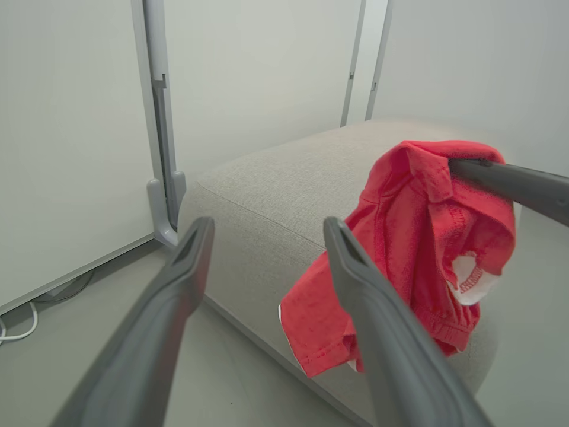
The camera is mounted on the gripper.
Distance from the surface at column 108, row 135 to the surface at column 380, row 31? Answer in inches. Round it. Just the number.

51

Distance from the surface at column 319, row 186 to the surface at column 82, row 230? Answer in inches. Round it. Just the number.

22

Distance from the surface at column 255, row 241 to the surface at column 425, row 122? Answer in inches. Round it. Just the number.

38

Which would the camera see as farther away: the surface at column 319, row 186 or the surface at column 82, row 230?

surface at column 82, row 230

